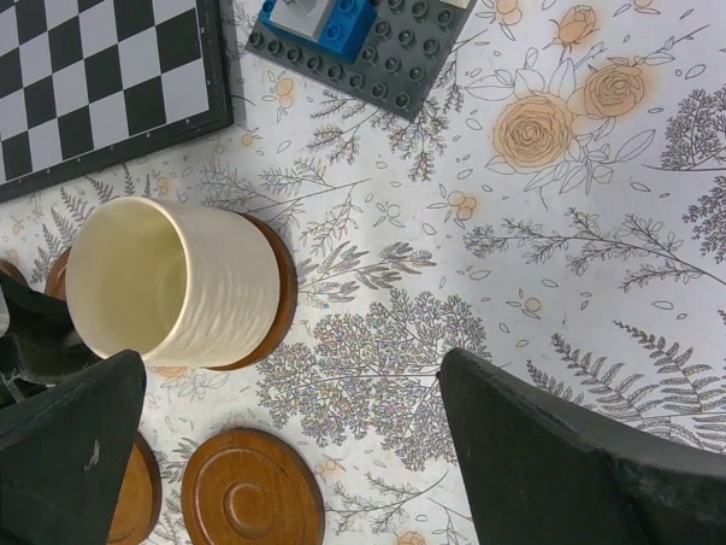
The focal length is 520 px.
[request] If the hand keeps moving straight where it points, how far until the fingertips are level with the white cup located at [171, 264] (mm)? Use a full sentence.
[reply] Moving straight along its axis, the tool tip reaches the level of the white cup located at [171, 264] after 159 mm.
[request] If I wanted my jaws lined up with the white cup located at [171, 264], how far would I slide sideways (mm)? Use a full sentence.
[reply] Seen from the wrist camera, the white cup located at [171, 264] is offset from the fingertips by 82 mm left.
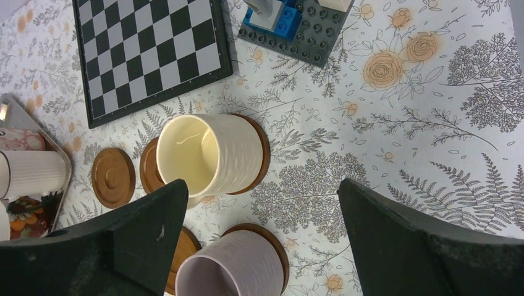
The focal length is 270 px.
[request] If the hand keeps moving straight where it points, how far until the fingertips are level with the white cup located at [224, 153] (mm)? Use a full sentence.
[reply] Moving straight along its axis, the tool tip reaches the level of the white cup located at [224, 153] after 89 mm.
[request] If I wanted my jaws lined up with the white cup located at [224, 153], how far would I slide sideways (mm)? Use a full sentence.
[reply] Seen from the wrist camera, the white cup located at [224, 153] is offset from the fingertips by 40 mm left.
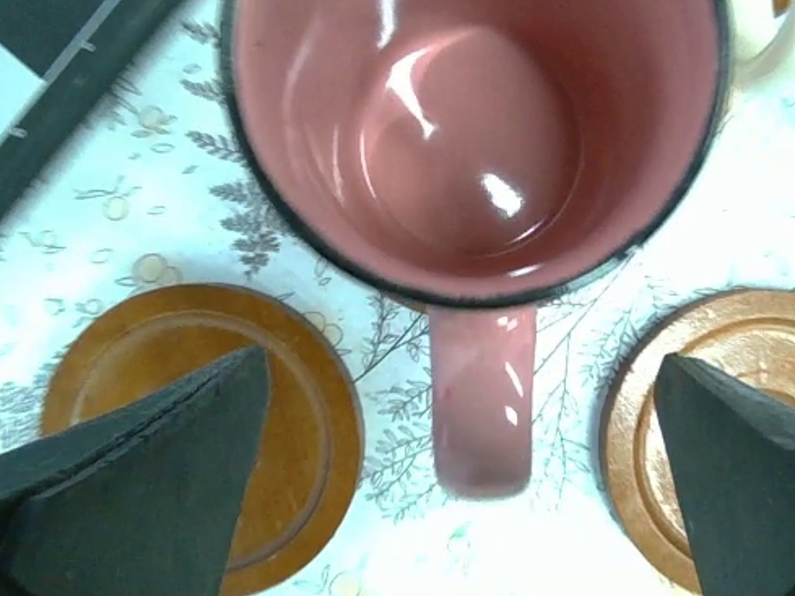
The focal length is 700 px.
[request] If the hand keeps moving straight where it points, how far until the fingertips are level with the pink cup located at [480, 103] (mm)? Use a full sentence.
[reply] Moving straight along its axis, the tool tip reaches the level of the pink cup after 110 mm.
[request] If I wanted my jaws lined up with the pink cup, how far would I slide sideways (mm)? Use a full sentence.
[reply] Seen from the wrist camera, the pink cup is offset from the fingertips by 5 mm right.
